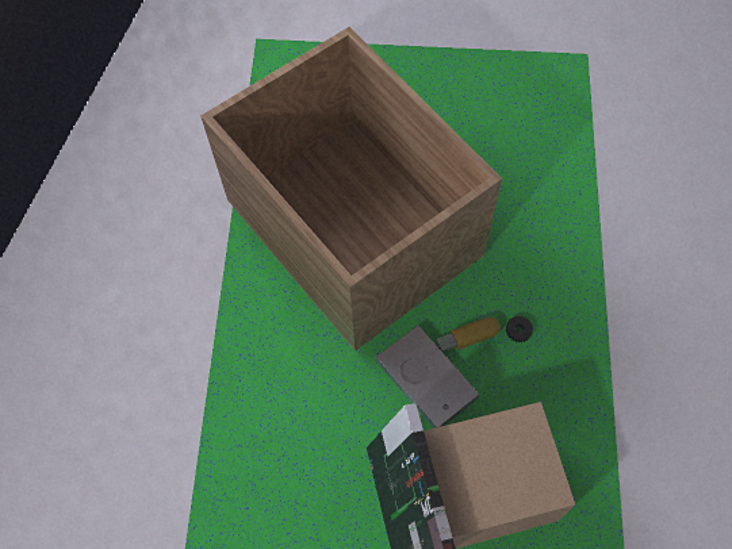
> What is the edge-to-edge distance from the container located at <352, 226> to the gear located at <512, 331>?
About 6.4 cm
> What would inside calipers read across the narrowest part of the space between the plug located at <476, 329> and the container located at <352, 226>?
About 3.9 cm
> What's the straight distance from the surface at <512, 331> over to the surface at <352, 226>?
About 17.7 cm
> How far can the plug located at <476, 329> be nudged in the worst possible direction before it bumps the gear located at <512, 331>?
About 0.6 cm
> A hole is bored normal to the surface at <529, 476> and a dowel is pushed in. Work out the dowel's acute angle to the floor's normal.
About 0°
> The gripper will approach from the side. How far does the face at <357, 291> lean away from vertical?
About 0°
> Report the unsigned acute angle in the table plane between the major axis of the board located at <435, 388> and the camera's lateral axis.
About 52°
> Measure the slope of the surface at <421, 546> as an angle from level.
About 72°
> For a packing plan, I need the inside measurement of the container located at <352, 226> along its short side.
About 13.7 cm
